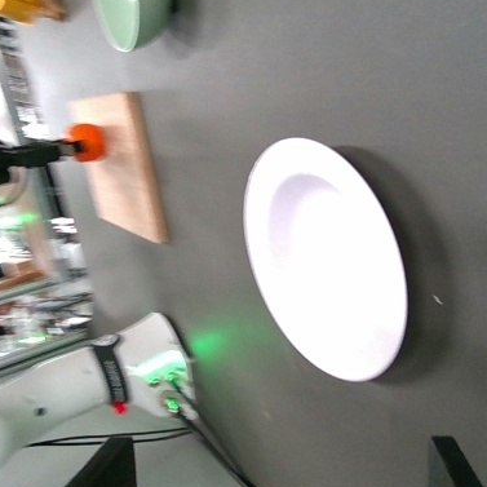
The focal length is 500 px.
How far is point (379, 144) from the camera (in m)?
0.38
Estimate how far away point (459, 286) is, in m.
0.36
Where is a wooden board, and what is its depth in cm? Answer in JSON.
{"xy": [122, 178], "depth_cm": 88.0}
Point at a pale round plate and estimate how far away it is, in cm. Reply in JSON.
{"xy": [324, 256], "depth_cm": 45.7}
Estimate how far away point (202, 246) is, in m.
0.71
